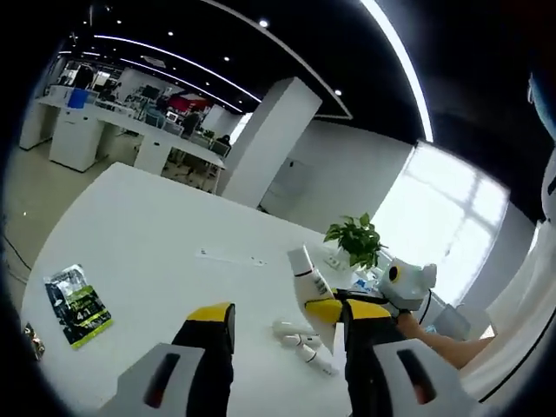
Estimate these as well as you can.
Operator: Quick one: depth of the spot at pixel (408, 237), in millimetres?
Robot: Around 2033mm.
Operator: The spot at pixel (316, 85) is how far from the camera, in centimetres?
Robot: I'd estimate 248.6cm.
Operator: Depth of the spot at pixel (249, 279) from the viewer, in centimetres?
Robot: 55.0cm from the camera.
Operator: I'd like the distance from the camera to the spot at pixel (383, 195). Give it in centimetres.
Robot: 237.3cm from the camera.
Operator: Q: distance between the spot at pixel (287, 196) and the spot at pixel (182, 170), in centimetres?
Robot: Roughly 210.8cm.
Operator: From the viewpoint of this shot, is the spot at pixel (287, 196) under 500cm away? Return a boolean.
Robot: True
